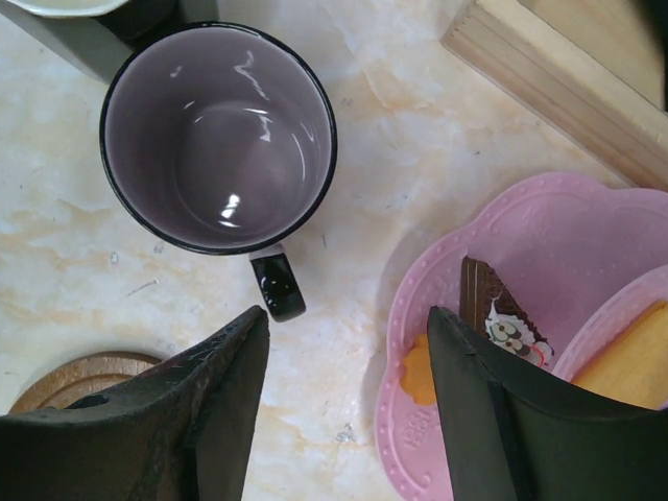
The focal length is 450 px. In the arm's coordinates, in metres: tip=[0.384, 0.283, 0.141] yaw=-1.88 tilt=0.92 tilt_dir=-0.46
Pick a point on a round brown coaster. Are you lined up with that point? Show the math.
Round brown coaster: at (93, 373)
Where the gripper would land if lowered vertically: (315, 296)
Gap right in the picture ≈ -0.117 m
Gap up in the picture ≈ -0.039 m
Picture right, in the arm's axes = (cos(yaw), sin(yaw)) = (cos(-1.88), sin(-1.88)) = (-0.304, -0.953)
Picture up, in the arm's axes = (-sin(yaw), cos(yaw)) = (0.953, -0.304)
Move = gap right * picture right + gap up * picture up = -0.117 * (-0.304, -0.953) + (-0.039) * (0.953, -0.304) = (-0.002, 0.123) m
Goal = tip + move = (0.384, 0.283) + (-0.002, 0.123) = (0.382, 0.406) m
Length of the move = sqrt((-0.002)^2 + 0.123^2) = 0.123 m
Lined up (within 0.02 m)? 0.123 >= 0.02, so no
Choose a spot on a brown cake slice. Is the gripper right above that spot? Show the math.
Brown cake slice: at (493, 312)
Where the gripper would land if lowered vertically: (315, 296)
Gap right in the picture ≈ 0.093 m
Gap up in the picture ≈ -0.008 m
Picture right, in the arm's axes = (cos(yaw), sin(yaw)) = (cos(-1.88), sin(-1.88)) = (-0.304, -0.953)
Picture up, in the arm's axes = (-sin(yaw), cos(yaw)) = (0.953, -0.304)
Move = gap right * picture right + gap up * picture up = 0.093 * (-0.304, -0.953) + (-0.008) * (0.953, -0.304) = (-0.036, -0.086) m
Goal = tip + move = (0.384, 0.283) + (-0.036, -0.086) = (0.348, 0.197) m
Length of the move = sqrt((-0.036)^2 + (-0.086)^2) = 0.093 m
Lined up (within 0.02 m)? 0.093 >= 0.02, so no
